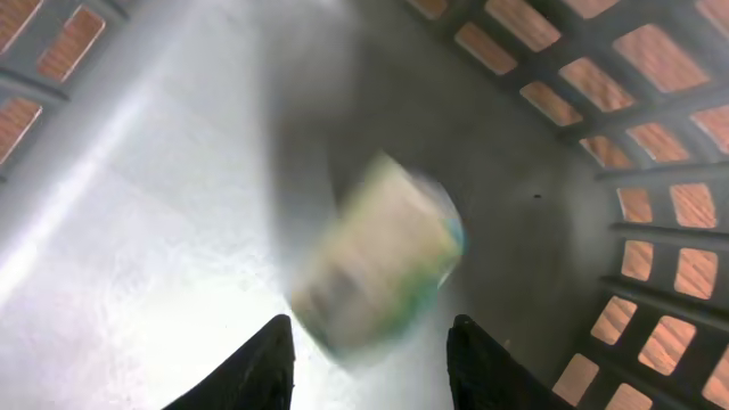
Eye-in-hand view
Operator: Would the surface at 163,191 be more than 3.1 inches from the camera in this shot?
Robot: Yes
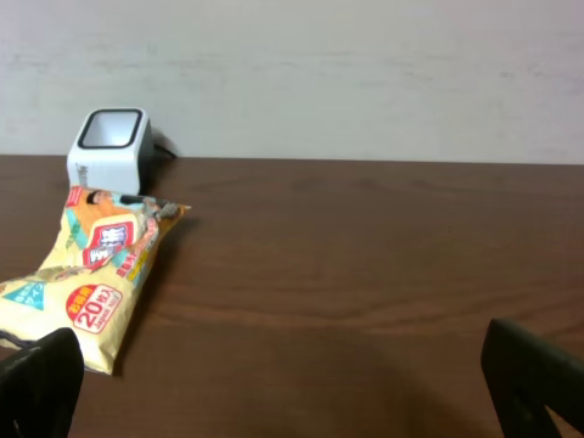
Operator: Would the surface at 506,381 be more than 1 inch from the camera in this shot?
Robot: Yes
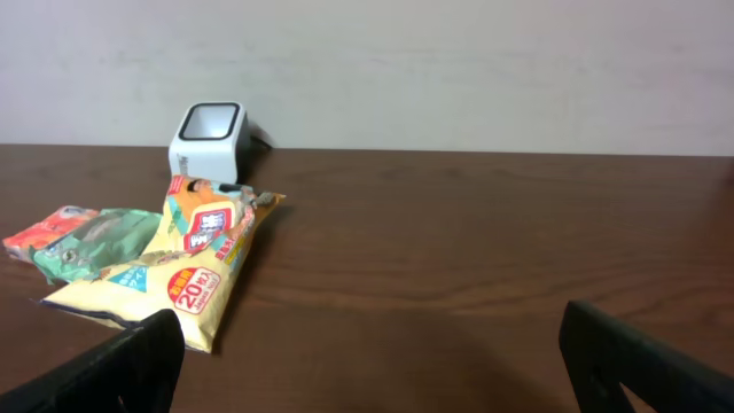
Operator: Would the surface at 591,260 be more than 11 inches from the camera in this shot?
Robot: Yes
